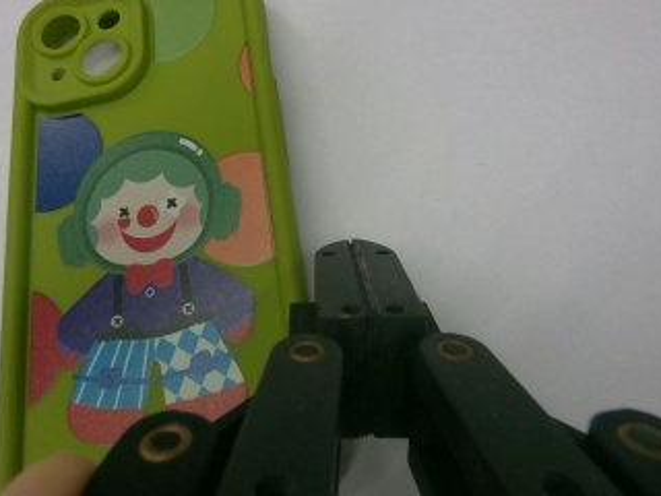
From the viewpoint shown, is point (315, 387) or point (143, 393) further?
point (143, 393)

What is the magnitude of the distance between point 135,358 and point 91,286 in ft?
0.075

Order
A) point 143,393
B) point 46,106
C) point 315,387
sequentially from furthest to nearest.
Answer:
point 46,106, point 143,393, point 315,387

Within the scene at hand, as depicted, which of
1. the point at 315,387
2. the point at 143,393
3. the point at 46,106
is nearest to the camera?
the point at 315,387

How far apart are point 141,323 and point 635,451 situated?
9.9 cm

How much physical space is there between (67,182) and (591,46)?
15.4 cm

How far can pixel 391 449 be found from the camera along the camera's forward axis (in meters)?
0.103

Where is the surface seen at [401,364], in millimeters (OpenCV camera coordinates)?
(12, 20, 76)

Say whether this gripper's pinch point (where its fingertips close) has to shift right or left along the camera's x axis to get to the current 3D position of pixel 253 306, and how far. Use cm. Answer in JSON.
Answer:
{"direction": "left", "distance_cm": 2.4}

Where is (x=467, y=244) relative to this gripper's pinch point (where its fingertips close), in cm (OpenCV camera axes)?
(3.0, -0.8, 0.3)

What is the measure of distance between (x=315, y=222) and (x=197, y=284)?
3.5 cm

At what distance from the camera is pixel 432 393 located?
0.064m

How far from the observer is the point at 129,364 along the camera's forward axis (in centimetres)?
10.5

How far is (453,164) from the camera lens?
0.124 metres

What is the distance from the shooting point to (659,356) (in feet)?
0.347

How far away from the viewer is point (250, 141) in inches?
4.65

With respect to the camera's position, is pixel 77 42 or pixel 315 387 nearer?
pixel 315 387

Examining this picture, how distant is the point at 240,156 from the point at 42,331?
0.221 feet

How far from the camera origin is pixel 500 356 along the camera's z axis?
108mm

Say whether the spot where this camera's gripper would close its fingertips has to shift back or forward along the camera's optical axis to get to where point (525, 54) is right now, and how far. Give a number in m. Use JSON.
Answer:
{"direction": "forward", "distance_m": 0.018}

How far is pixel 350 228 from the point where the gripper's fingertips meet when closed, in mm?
15

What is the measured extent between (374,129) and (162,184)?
6.1cm

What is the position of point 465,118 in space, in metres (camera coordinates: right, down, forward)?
(0.038, -0.036, 0.127)

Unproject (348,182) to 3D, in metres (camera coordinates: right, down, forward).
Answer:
(0.005, -0.018, 0.125)

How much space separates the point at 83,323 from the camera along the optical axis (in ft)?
0.361

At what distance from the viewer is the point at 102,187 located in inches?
4.69
